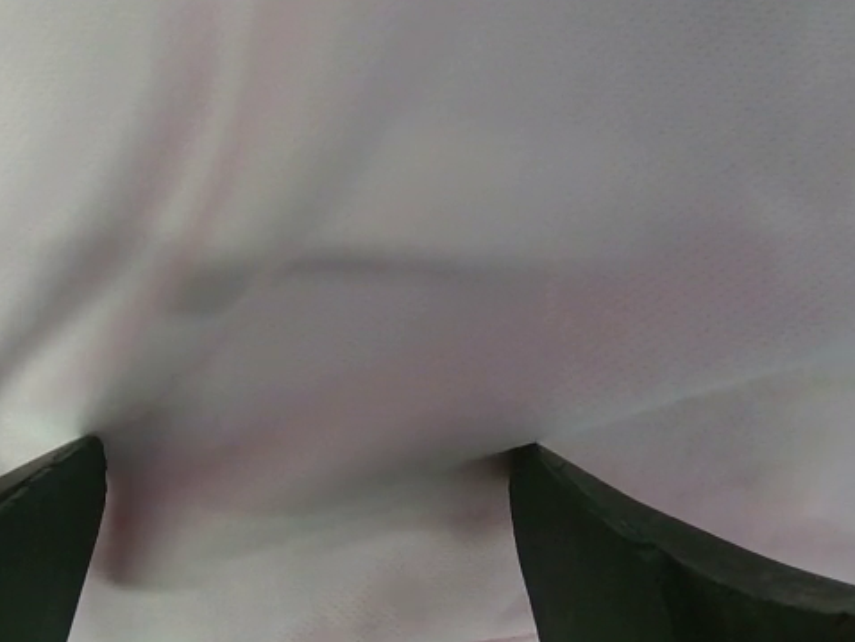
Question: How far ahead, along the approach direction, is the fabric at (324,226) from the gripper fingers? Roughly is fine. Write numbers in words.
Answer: Two centimetres.

